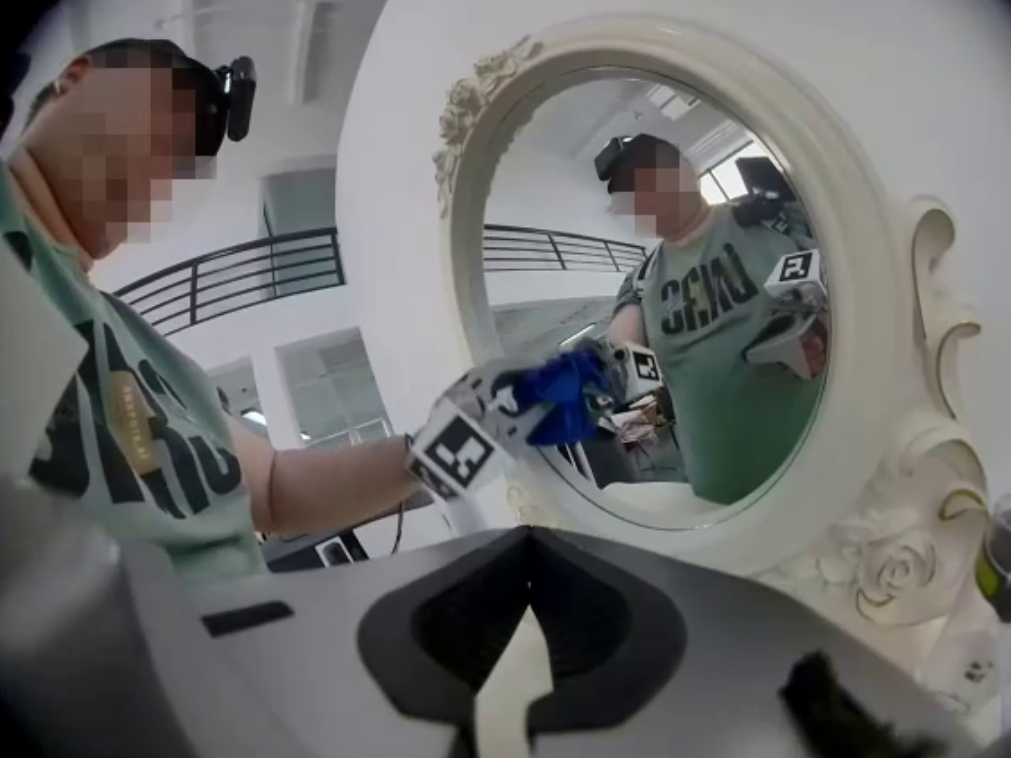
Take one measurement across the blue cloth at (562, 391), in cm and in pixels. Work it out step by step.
Actual size ~ 11.0 cm
Endpoints: (552, 358), (578, 442)
Size in the image = sqrt((578 - 552)**2 + (442 - 358)**2) = 88 px
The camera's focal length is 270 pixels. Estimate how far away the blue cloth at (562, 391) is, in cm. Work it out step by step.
Distance = focal length * actual size / size in the image = 270 * 11.0 / 88 = 33.8 cm
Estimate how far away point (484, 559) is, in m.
0.079
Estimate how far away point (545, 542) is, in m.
0.094
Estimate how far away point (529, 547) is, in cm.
9.8
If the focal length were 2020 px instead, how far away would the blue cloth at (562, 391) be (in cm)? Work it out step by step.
Distance = focal length * actual size / size in the image = 2020 * 11.0 / 88 = 252.5 cm
